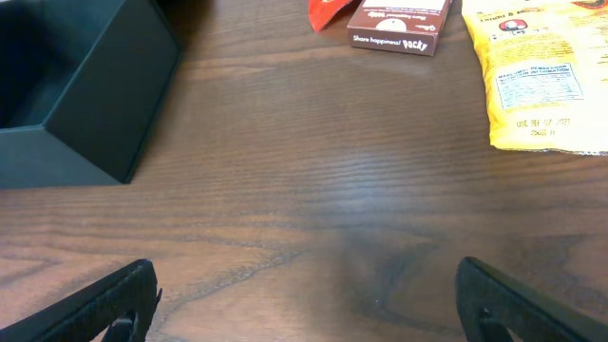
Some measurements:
To grab the Pocky box near (x=399, y=22), do I steer left or right? right
How far does the arm still need to advance before the fingertips are even with the Pocky box near (x=399, y=22)? (Unit: millimetres) 212
